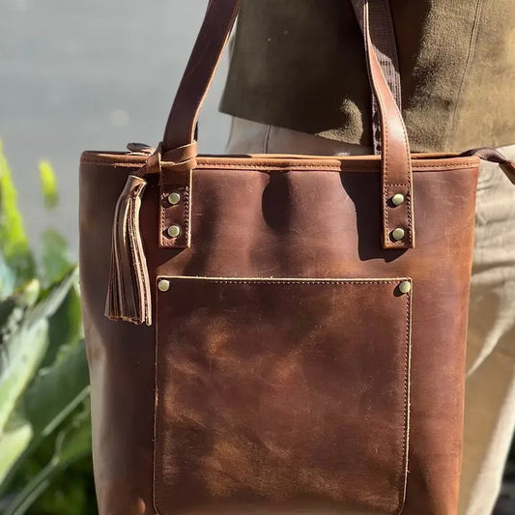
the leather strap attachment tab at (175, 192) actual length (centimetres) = 8.9
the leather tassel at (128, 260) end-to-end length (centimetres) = 12.8
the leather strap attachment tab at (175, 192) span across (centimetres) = 2.7
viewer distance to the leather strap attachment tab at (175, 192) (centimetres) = 117.2
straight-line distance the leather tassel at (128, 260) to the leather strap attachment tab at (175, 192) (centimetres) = 7.6
